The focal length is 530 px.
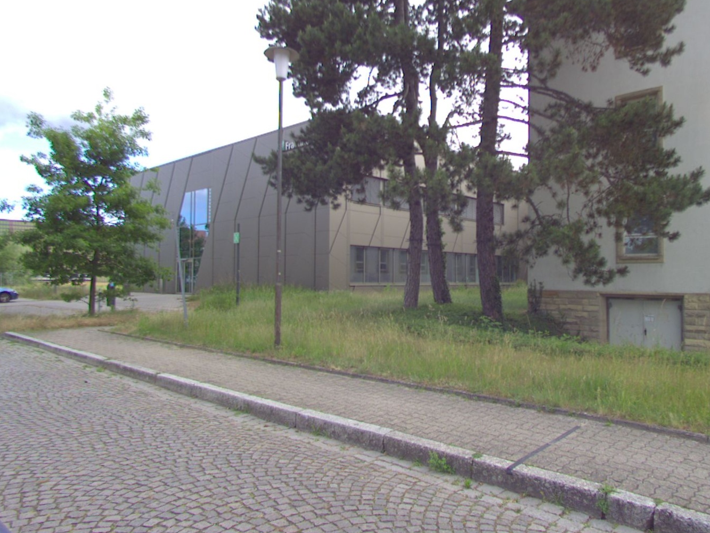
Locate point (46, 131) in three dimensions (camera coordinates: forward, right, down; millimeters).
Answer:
(17778, -9661, -4135)

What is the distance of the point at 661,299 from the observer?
1685 centimetres

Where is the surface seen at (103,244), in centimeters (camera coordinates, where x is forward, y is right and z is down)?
(1749, -780, -68)

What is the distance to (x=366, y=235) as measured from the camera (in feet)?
100

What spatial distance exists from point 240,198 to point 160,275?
16685 millimetres

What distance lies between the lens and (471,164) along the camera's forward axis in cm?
1184

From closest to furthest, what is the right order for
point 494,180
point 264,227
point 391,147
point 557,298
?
point 494,180 < point 391,147 < point 557,298 < point 264,227

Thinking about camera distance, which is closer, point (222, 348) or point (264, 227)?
point (222, 348)

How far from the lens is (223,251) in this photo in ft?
120

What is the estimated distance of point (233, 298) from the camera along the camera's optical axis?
79.1 feet

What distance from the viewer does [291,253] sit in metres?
31.1

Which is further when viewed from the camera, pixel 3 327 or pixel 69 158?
pixel 69 158

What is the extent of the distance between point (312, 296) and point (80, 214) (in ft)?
37.9

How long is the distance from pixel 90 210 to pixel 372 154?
10.1m

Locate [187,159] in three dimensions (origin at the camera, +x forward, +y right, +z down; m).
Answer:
(40.24, -12.12, -7.60)

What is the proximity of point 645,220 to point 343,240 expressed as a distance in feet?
61.8

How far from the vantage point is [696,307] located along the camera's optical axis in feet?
51.5

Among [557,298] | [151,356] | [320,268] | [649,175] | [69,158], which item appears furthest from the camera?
[320,268]

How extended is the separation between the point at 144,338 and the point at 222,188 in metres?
25.2

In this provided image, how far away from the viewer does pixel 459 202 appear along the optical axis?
11209 mm

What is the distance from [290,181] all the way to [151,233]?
5648 millimetres

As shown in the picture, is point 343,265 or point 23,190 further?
point 343,265

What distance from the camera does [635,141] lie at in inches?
503
